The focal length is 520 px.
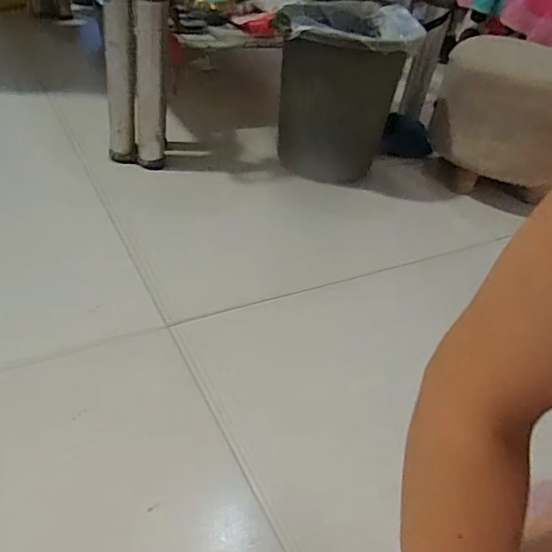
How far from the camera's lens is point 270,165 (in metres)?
1.04

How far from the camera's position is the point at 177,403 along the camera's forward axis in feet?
1.97

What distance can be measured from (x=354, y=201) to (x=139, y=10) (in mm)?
496

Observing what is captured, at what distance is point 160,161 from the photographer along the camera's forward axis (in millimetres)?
1007

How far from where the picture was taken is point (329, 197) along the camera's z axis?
0.99 meters

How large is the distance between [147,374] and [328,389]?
222 mm

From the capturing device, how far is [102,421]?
56.9 cm

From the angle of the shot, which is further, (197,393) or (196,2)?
(196,2)

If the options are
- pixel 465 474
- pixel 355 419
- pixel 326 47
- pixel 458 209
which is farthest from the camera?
pixel 458 209

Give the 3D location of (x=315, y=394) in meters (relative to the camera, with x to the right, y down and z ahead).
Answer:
(0.049, 0.145, 0.645)

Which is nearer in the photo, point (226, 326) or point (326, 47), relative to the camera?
point (226, 326)

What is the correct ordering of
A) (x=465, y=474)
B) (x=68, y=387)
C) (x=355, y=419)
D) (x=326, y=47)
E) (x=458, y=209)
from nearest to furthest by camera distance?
(x=465, y=474) < (x=68, y=387) < (x=355, y=419) < (x=326, y=47) < (x=458, y=209)

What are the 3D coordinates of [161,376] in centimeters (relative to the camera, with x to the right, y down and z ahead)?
(-13.5, 11.8, 61.2)

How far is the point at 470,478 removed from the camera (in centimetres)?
27.4

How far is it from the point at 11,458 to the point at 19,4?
1922 mm

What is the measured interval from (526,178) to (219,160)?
58.6 cm

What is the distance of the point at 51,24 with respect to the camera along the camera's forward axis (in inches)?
77.47

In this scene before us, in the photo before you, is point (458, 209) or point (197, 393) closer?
point (197, 393)

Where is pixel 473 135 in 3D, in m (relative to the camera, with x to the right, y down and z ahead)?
(0.355, -0.253, 0.944)

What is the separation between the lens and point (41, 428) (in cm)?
54.7

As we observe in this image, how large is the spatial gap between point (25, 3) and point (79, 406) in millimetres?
1839

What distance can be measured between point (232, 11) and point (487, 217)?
844 mm

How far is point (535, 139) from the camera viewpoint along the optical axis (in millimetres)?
948
